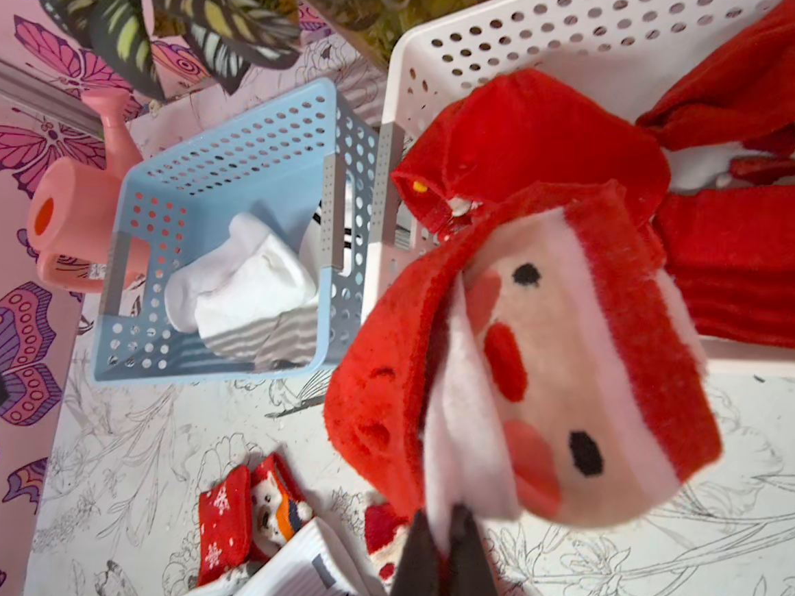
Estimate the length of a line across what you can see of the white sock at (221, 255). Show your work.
True span ≈ 13.8 cm
Opposite edges: (170, 320), (253, 216)
Span in the image = sqrt((253 - 170)^2 + (320 - 216)^2) = 133 px
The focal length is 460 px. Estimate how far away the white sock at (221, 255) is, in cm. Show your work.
Distance = focal length * true span / span in the image = 460 * 13.8 / 133 = 47.7 cm
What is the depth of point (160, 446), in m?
0.491
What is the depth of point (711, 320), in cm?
25.5
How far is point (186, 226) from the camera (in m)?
0.526
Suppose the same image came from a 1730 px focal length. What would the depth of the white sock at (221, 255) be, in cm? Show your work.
Distance = focal length * true span / span in the image = 1730 * 13.8 / 133 = 179.5 cm
